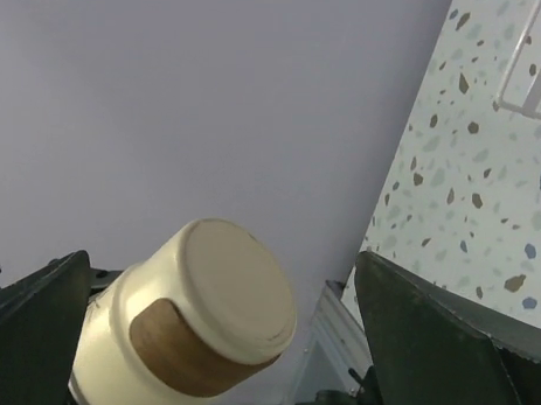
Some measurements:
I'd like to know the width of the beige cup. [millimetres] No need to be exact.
66
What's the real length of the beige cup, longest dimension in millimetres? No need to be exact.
106
